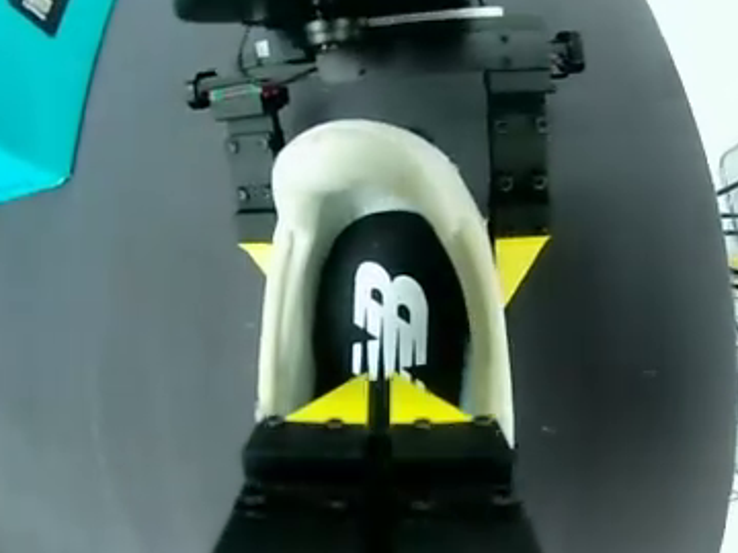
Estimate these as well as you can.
What distance separates the spot at (636,455) from the black insole located at (396,306) (centimetres)? A rough figure will do. Leave out the unit.
Answer: 15
What depth would a depth sensor at the camera report for the spot at (419,46) (centimetres)? A rough figure will do. Leave out the unit.
Answer: 12
I need to know which is nearer the camera, the black insole located at (396,306) or the spot at (484,306).
Answer: spot at (484,306)
What's the distance to the spot at (572,193) from the camera position (centimetres)? A rough figure will do. Leave out the unit.
Answer: 20
Let me check the distance from the spot at (630,35) to the spot at (484,306). Answer in centimetres. A rough figure will do. Leave out the unit.
Answer: 21
